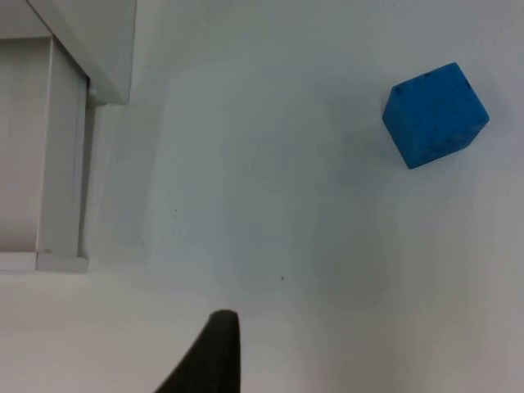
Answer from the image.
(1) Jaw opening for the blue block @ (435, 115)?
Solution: 0.068 m
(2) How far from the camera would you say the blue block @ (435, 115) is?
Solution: 0.346 m
